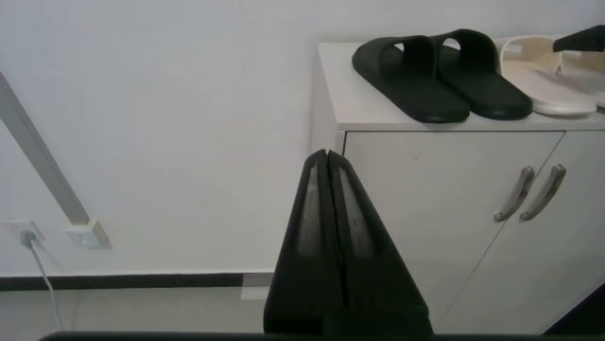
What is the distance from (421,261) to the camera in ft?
1.31

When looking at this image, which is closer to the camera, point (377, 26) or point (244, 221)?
point (377, 26)

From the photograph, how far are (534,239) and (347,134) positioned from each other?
0.31 meters

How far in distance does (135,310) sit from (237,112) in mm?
584

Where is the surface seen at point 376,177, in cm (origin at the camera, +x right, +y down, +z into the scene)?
(7.5, 0.4, 29.6)

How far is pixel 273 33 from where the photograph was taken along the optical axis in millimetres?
442

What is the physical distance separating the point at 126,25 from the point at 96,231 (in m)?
0.44

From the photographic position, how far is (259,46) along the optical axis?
451mm

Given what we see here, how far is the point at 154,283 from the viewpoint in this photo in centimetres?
77.6

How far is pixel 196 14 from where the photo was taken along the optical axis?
1.383ft

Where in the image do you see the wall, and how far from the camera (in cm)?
(142,113), 50.1 cm

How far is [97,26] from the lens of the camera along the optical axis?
16.64 inches

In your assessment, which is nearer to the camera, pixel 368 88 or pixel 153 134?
pixel 368 88

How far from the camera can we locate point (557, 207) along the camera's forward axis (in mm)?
348

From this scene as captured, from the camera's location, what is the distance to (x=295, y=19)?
17.03 inches

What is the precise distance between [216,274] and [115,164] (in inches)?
14.25

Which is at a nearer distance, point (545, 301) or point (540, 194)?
point (540, 194)

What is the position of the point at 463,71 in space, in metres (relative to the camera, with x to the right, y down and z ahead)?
(0.176, -0.108, 0.324)
